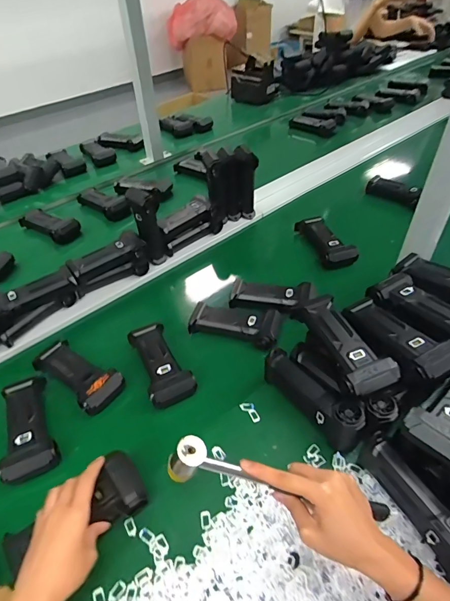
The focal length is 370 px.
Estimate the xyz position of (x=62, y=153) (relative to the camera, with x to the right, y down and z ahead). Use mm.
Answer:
(-525, -471, 1201)

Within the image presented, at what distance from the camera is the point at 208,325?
25.44 inches

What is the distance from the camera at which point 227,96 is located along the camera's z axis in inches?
66.95

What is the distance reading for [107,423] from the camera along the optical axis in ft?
1.805

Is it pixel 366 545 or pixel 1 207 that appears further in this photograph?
pixel 1 207

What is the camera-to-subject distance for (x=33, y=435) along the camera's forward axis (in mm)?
501

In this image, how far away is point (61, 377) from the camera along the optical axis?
0.588 metres

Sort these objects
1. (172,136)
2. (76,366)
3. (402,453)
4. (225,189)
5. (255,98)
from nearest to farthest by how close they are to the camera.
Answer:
(402,453) < (76,366) < (225,189) < (172,136) < (255,98)

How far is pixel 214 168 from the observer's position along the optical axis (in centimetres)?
81.1

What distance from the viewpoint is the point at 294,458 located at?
48.0 centimetres

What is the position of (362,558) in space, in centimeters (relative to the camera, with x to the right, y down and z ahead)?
(12.3, 23.1, 32.1)

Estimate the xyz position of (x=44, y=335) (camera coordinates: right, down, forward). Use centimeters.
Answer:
(-34.4, 6.7, 68.5)

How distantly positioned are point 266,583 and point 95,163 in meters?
1.199

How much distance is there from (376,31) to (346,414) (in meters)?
2.652

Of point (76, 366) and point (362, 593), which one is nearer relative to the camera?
point (362, 593)

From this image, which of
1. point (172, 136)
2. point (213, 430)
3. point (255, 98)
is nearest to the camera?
point (213, 430)

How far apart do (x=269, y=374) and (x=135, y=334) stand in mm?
242

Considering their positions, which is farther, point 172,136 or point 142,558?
point 172,136

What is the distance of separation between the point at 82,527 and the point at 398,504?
1.145ft

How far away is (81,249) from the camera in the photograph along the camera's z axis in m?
0.974

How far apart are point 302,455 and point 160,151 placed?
102.2cm

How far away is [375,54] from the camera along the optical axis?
5.774 feet

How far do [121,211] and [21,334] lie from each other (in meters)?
0.434
